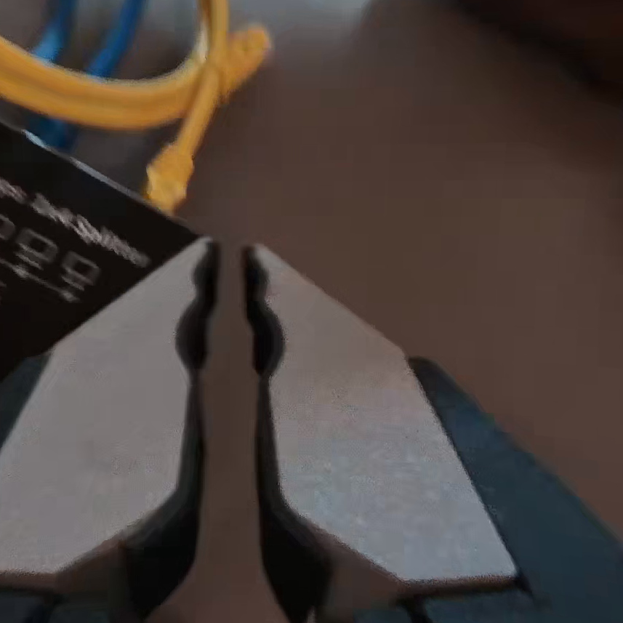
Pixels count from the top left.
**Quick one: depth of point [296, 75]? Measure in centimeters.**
23.7 cm, roughly.

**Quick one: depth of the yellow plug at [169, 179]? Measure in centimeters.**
15.7 cm, roughly.

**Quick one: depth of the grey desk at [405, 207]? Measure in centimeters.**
24.2 cm, roughly.

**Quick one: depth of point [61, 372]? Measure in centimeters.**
8.7 cm, roughly.

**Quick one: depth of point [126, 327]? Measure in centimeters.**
9.9 cm, roughly.

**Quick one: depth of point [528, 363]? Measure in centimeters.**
24.6 cm, roughly.

